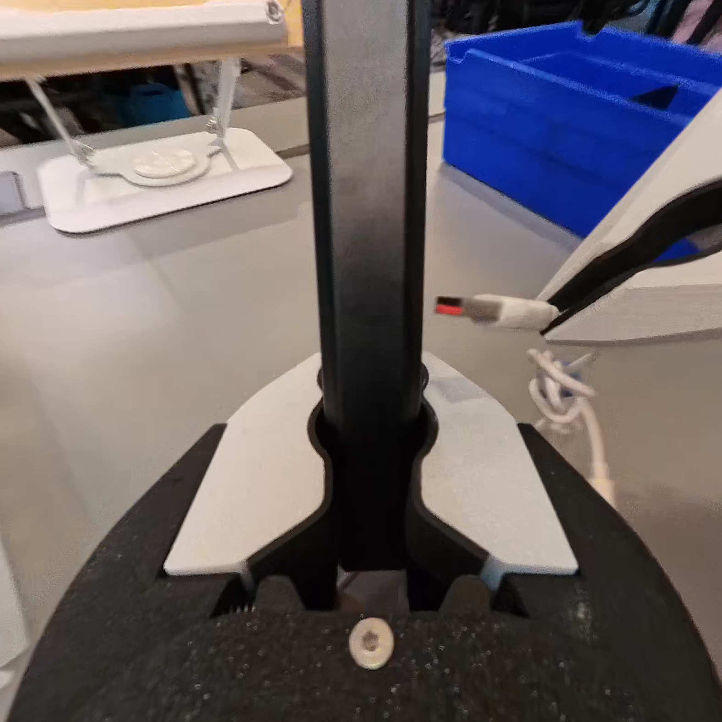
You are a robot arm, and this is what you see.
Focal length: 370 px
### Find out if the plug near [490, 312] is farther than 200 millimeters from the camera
No

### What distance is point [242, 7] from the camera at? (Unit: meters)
0.282 meters

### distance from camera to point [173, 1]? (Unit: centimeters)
28.2 centimeters

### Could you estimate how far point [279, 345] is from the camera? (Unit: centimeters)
25.6 centimeters

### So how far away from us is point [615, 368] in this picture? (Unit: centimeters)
24.2 centimeters

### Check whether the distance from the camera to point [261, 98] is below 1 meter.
No

